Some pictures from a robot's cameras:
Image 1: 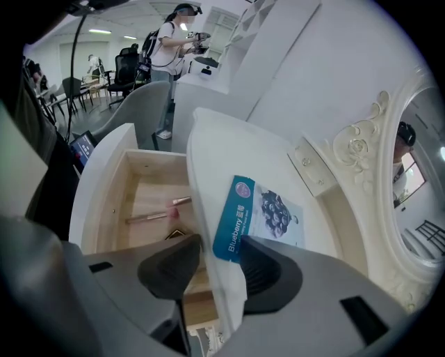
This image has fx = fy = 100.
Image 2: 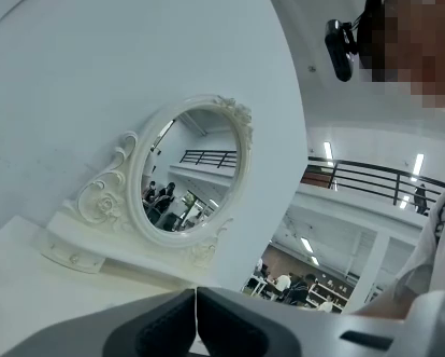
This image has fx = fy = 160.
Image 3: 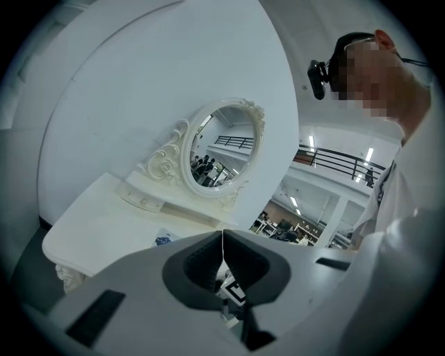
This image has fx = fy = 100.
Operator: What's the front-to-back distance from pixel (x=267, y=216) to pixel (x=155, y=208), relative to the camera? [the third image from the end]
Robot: The extra depth of pixel (x=155, y=208) over pixel (x=267, y=216) is 78 millimeters.
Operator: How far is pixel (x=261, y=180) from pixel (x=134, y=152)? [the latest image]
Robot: The distance separating pixel (x=261, y=180) and pixel (x=134, y=152) is roughly 947 millimeters.
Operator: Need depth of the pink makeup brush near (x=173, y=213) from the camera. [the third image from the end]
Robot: The z-distance from the camera to the pink makeup brush near (x=173, y=213) is 219 millimeters.
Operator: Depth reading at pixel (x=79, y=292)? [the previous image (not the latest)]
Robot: From the lens, pixel (x=79, y=292) is about 224 millimeters away.
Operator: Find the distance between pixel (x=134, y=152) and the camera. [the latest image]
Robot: Measured from the camera, pixel (x=134, y=152) is 413 millimeters away.
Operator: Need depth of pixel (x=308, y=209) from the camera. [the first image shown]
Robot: The camera sees pixel (x=308, y=209) at a depth of 194 millimeters.
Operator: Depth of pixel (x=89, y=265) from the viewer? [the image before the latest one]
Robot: The estimated depth of pixel (x=89, y=265) from the camera is 307 millimeters.
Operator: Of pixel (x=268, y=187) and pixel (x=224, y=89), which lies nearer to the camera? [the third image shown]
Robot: From the camera's viewpoint, the closer of pixel (x=268, y=187) and pixel (x=224, y=89) is pixel (x=224, y=89).
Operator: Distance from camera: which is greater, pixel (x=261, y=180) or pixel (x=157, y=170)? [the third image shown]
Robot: For pixel (x=261, y=180) versus pixel (x=157, y=170), the deeper object is pixel (x=261, y=180).
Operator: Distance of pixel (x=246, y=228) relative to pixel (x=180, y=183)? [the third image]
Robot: The segment joining pixel (x=180, y=183) and pixel (x=246, y=228) has a length of 941 millimeters.
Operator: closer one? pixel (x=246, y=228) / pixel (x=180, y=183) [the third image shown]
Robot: Of the two, pixel (x=246, y=228) and pixel (x=180, y=183), the one nearest the camera is pixel (x=180, y=183).
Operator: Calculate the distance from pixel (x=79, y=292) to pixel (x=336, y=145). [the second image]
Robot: The estimated distance from pixel (x=336, y=145) to pixel (x=79, y=292) is 5575 millimeters.
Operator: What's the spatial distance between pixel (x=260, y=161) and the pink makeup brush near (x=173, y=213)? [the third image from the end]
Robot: The straight-line distance between pixel (x=260, y=161) and the pink makeup brush near (x=173, y=213) is 225 millimeters.
